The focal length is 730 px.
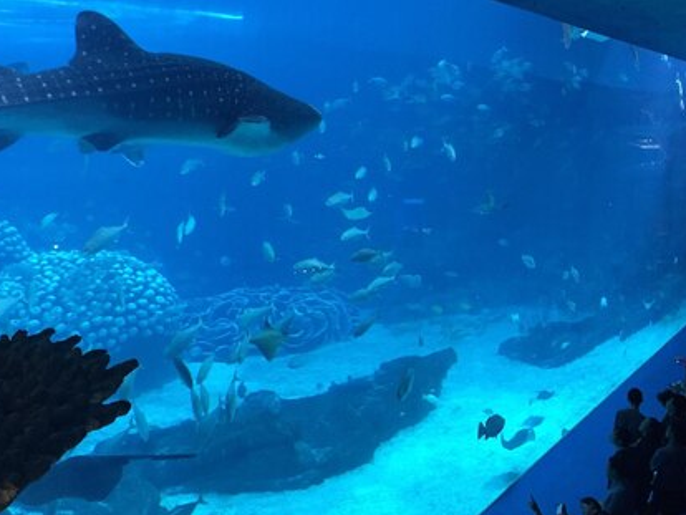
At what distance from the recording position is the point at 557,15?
803cm

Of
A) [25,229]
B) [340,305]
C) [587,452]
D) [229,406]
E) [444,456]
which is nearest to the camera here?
[587,452]

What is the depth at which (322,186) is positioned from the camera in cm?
3446

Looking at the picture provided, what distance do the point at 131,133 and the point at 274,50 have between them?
61.1 metres

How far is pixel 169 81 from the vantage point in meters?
5.61

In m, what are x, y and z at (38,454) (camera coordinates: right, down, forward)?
(-0.91, 0.59, 2.14)

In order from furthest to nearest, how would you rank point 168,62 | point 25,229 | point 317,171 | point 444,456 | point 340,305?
1. point 317,171
2. point 25,229
3. point 340,305
4. point 444,456
5. point 168,62

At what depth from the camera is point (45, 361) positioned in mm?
2525

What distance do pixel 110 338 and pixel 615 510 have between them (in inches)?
454

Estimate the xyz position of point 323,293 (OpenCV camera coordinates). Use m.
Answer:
(-0.58, 1.06, 21.48)

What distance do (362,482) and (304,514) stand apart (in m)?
1.28

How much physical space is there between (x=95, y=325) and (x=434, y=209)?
1762cm

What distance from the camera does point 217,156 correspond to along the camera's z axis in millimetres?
41935

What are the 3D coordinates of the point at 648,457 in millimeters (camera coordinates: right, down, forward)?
(2139, 1411, 5370)

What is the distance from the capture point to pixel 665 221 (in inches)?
828

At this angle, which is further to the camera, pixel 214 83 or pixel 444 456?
pixel 444 456

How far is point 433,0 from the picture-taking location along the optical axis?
7243 cm

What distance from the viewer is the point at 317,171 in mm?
34970

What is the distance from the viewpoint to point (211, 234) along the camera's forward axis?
31.2 metres

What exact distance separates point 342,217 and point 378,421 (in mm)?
18468

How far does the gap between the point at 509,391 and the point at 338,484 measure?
617 cm
